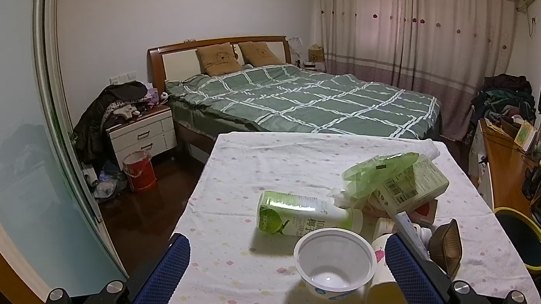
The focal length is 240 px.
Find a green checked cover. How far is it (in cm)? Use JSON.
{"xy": [297, 101], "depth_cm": 160.3}
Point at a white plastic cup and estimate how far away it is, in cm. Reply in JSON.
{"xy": [334, 268], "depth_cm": 29.3}
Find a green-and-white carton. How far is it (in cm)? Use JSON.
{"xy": [301, 214], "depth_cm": 31.8}
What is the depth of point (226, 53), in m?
2.231
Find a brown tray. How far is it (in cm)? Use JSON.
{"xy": [447, 245], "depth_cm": 25.1}
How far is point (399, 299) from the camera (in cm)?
21.2
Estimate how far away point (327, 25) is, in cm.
306.2
